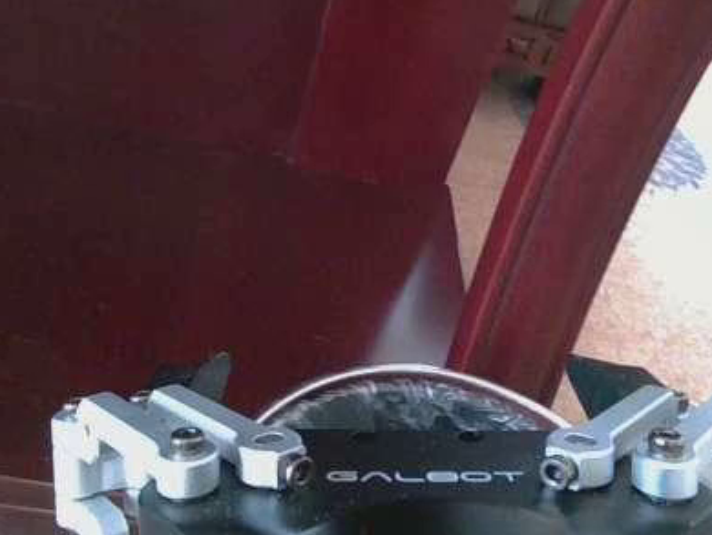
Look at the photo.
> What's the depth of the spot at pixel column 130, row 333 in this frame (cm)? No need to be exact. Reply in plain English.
Somewhere near 58 centimetres.
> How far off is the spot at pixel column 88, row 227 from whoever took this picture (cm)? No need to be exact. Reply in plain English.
64 centimetres from the camera.
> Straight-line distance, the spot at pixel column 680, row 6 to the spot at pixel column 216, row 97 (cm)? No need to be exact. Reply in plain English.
It comes to 51 centimetres.
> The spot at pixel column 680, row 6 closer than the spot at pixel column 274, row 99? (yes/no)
yes
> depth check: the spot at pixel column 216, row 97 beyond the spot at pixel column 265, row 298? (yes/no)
yes
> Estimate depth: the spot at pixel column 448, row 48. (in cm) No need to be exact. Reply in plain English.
About 71 centimetres from the camera.
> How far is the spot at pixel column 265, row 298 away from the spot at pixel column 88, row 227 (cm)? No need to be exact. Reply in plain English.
Just about 17 centimetres.
